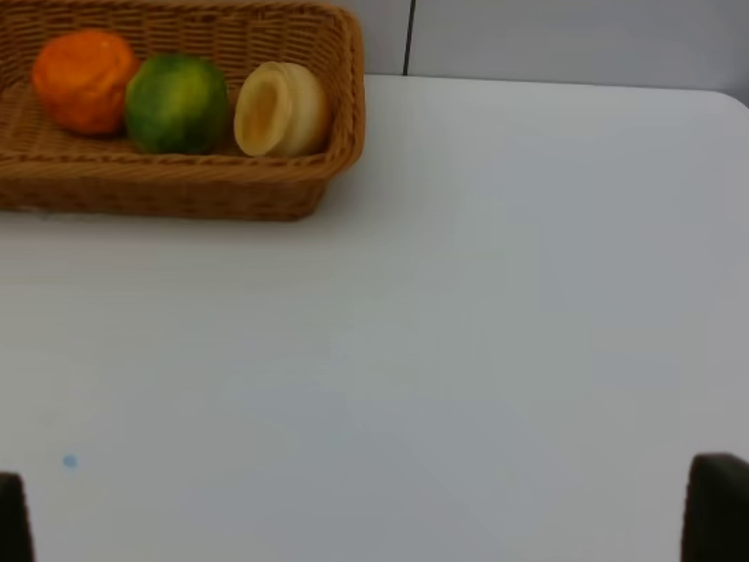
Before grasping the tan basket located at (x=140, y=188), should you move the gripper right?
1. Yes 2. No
2
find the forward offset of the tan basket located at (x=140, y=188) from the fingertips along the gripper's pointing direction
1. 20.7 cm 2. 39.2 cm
2
